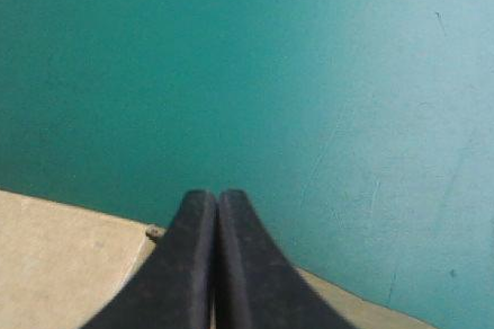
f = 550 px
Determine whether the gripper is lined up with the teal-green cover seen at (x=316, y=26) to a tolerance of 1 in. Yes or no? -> no
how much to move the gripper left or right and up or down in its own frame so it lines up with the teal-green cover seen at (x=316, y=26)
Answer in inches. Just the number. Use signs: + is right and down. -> (3.2, 1.5)
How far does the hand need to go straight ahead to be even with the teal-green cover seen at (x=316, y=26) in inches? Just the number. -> 12.5
